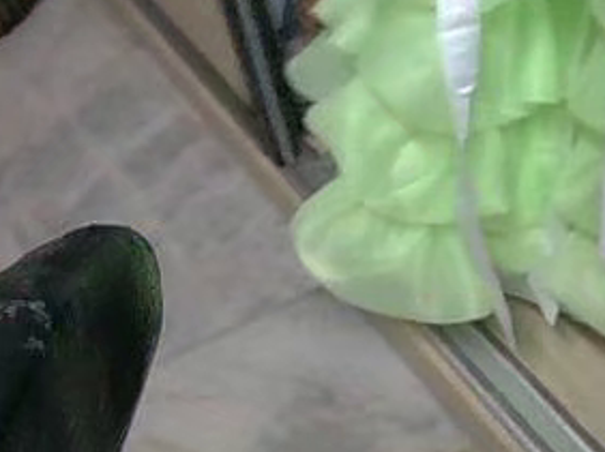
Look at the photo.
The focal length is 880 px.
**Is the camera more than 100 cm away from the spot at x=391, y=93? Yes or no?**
No.

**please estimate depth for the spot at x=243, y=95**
~113.2 cm.

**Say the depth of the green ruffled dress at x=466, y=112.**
~60.1 cm.

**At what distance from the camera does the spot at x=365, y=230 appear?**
~71.6 cm.

